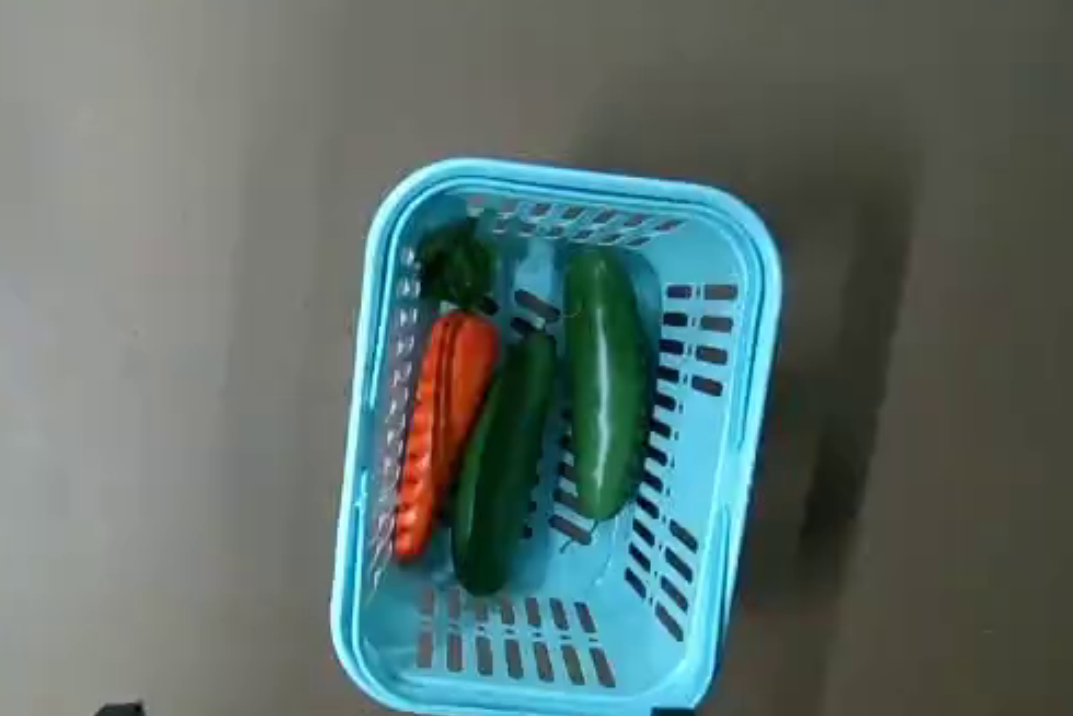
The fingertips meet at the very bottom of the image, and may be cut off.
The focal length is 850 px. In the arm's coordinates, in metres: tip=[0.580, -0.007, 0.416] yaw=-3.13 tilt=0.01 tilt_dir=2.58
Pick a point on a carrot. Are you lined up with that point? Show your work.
Carrot: at (443, 430)
Where the gripper would land: (436, 433)
Gap right in the picture ≈ 0.004 m
Gap up in the picture ≈ 0.002 m
Picture right, in the arm's axes = (cos(yaw), sin(yaw)) = (cos(-3.13), sin(-3.13)) = (-1.000, -0.012)
Picture up, in the arm's axes = (-sin(yaw), cos(yaw)) = (0.012, -1.000)
Move = gap right × picture right + gap up × picture up = 0.004 × (-1.000, -0.012) + 0.002 × (0.012, -1.000) = (-0.004, -0.002) m
New position = tip + move = (0.580, -0.007) + (-0.004, -0.002) = (0.576, -0.009) m
Length of the move = √((-0.004)² + (-0.002)²) = 0.004 m
Lined up (within 0.02 m)? 0.004 < 0.02, so yes
